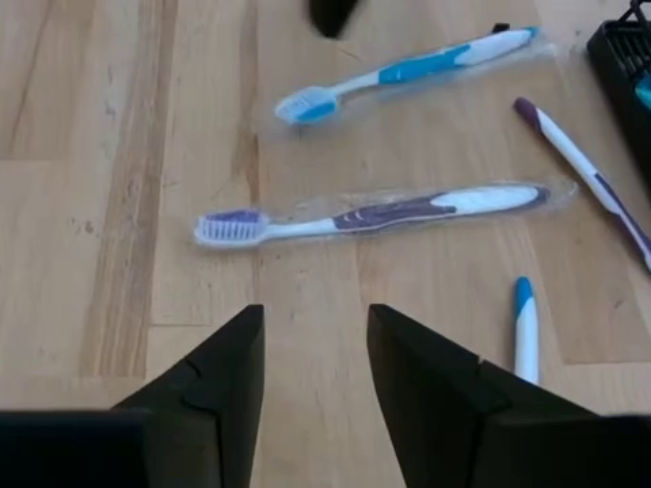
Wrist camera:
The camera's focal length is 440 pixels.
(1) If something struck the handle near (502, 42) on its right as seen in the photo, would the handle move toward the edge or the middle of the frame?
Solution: the middle
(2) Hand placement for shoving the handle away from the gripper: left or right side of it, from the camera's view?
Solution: left
